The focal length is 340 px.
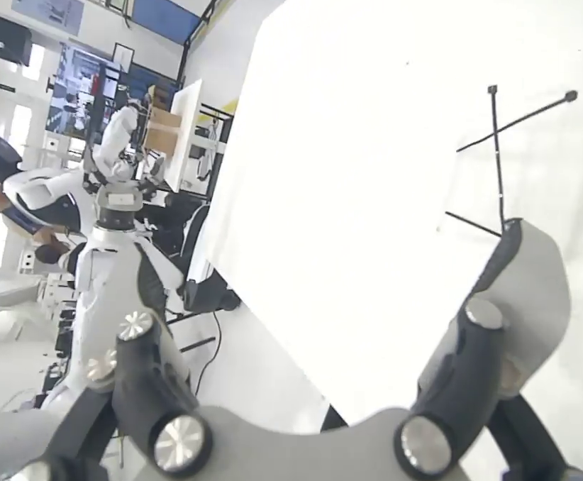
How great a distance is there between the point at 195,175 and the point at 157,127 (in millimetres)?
1459

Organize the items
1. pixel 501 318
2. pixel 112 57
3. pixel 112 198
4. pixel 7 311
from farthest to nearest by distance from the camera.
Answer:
pixel 7 311, pixel 112 57, pixel 112 198, pixel 501 318

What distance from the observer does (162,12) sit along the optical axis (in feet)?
12.865

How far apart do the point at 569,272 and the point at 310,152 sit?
340 millimetres

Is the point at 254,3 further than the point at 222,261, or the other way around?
the point at 254,3

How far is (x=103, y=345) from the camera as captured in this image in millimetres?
90

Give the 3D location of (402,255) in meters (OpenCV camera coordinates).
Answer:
(0.105, 0.013, 0.287)

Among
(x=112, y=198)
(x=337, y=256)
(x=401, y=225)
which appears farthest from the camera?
(x=112, y=198)

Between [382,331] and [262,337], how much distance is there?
5.691 feet

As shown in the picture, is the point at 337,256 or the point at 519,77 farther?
the point at 337,256

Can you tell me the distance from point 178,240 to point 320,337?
2.199 meters

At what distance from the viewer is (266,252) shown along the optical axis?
51.6 centimetres

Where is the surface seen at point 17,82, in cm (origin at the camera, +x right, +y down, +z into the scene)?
(-355.0, -208.0, 431.9)

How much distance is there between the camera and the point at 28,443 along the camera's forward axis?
61.5 cm

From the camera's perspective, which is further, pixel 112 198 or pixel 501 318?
pixel 112 198

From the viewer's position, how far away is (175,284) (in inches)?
81.09

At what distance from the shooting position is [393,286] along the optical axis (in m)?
0.289

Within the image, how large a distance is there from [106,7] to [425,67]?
17.500 ft

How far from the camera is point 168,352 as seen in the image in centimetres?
8.7

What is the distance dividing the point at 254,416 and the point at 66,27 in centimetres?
488.2

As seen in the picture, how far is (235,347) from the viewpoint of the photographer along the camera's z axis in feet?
7.355

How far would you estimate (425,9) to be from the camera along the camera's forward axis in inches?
12.00

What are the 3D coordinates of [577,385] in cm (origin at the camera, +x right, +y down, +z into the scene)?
(16.1, 8.0, 16.9)
